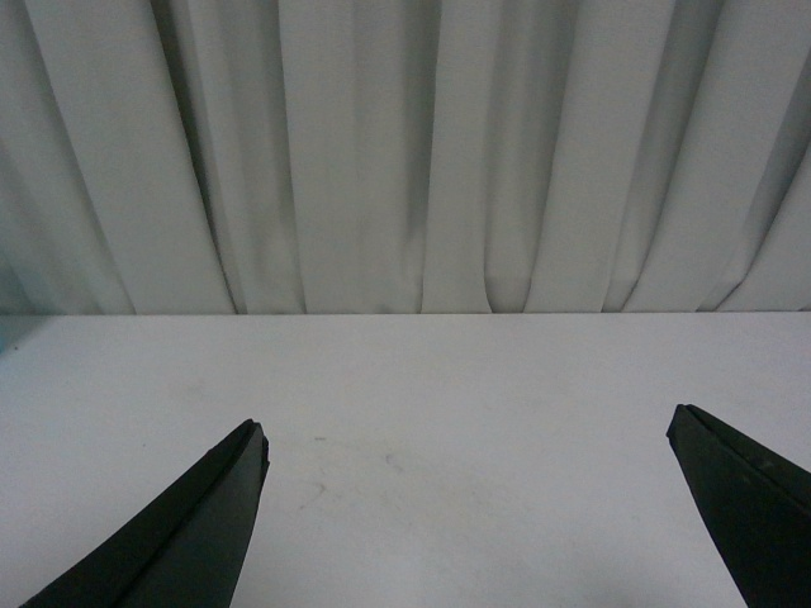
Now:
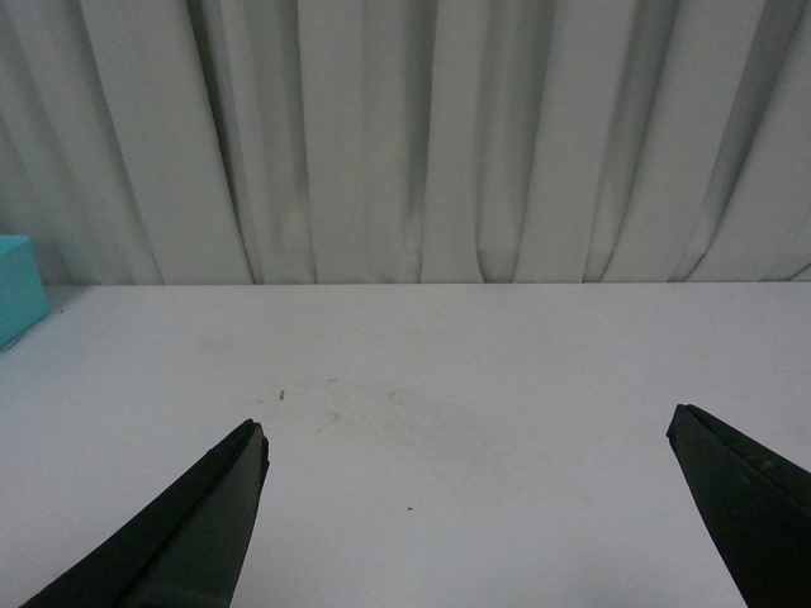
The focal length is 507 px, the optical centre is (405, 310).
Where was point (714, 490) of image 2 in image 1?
on the gripper
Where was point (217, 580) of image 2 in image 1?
on the gripper
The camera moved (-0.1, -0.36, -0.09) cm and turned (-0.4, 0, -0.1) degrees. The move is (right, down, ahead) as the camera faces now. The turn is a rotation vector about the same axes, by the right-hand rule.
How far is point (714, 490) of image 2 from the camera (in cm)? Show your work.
Same point in image 1: it moves with the camera, so can't triangulate
Depth ≈ 8.8 cm
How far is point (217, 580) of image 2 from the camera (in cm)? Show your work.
Same point in image 1: it moves with the camera, so can't triangulate
Depth ≈ 8.1 cm
